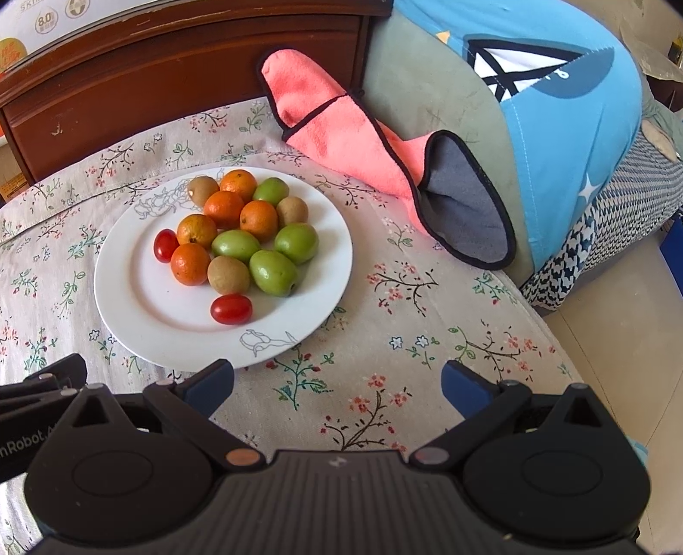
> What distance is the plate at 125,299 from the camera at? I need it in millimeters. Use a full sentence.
Seen from the camera, the plate at 125,299 lies at a depth of 192 mm.
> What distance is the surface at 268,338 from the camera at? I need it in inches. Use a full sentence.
The surface at 268,338 sits 7.5 in from the camera.
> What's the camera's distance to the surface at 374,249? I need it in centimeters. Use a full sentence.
From the lens, the surface at 374,249 is about 26.6 cm away.
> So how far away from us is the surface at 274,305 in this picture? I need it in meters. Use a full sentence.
The camera sees the surface at 274,305 at a depth of 0.212 m.
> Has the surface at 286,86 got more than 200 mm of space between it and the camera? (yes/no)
yes
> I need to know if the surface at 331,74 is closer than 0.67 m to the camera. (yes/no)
yes
